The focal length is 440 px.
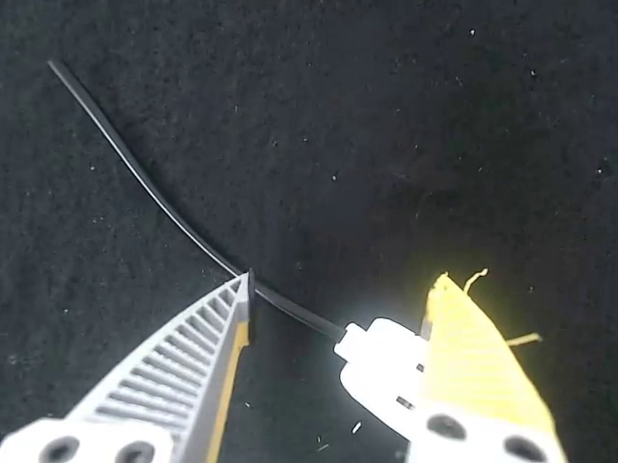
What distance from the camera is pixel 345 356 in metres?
0.149

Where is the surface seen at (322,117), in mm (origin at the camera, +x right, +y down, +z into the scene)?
(9, -39, 160)

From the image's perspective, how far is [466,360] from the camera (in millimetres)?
95

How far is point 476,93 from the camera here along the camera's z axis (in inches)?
6.60

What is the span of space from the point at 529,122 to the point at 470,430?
0.441 ft

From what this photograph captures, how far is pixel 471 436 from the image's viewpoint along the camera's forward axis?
0.239 ft

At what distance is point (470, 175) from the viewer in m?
0.165

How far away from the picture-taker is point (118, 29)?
154 mm

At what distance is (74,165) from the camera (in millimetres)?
149

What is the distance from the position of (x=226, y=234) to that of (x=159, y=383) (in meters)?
0.073

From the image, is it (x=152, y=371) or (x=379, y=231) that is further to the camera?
(x=379, y=231)

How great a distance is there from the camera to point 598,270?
16.7 cm

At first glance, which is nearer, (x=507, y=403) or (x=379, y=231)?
(x=507, y=403)

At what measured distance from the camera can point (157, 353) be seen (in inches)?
3.62

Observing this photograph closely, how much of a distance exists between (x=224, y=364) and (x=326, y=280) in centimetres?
6.5

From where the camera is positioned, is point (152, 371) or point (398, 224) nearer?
point (152, 371)

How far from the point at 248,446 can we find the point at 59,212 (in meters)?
0.100

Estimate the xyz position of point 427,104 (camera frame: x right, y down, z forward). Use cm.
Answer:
(4.8, -4.5, 16.5)

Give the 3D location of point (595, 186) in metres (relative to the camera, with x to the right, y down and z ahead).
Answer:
(0.115, -0.015, 0.170)

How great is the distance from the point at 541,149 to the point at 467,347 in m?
0.105

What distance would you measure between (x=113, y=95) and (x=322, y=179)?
0.078 meters
